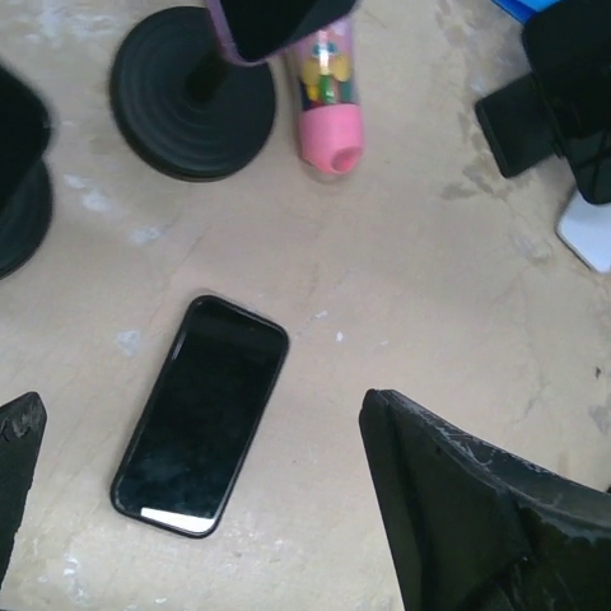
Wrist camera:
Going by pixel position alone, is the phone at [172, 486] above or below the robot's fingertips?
The phone at [172, 486] appears below the robot's fingertips in the photo.

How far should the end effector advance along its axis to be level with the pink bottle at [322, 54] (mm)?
275 millimeters or so.

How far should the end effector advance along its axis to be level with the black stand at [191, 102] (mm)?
251 millimeters or so.

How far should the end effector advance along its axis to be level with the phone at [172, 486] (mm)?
72 millimeters or so.

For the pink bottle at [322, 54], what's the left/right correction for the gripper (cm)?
6.0 centimeters to the right, roughly.

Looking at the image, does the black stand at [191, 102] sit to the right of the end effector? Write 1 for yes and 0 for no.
0

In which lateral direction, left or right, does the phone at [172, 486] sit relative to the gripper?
That's left.

